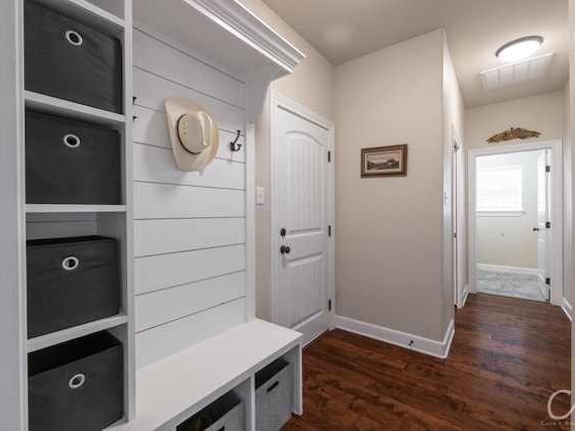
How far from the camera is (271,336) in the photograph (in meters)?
1.52

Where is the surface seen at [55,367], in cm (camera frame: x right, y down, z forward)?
(-69, 46, 83)

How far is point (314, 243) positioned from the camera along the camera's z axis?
2.44 metres

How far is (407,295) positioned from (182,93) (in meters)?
2.26

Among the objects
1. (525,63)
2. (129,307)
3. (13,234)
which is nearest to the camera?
(13,234)

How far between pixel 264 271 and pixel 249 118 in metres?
1.02

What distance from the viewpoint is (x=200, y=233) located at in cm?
146

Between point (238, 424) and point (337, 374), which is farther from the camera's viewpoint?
point (337, 374)

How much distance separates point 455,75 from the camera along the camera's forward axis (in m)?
2.90

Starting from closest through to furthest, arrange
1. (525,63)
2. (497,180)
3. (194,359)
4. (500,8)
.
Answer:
(194,359), (500,8), (525,63), (497,180)

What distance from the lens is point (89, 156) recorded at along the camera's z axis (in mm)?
830

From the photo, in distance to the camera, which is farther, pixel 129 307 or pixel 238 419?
pixel 238 419

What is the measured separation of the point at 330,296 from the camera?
2.69 metres

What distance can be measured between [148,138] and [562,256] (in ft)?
14.9

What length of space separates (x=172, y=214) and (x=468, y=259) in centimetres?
411

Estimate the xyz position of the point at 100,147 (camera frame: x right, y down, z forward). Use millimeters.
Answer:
(-573, -208, 852)

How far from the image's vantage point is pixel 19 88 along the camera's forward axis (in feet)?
2.22

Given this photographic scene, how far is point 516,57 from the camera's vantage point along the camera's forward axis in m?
2.52

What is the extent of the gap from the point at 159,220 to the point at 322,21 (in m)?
1.90

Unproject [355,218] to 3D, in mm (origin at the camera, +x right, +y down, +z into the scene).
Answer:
(660, 29, 2623)

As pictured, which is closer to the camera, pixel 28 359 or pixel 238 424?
pixel 28 359

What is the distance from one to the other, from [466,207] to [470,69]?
6.12 feet

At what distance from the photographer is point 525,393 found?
1.73 m
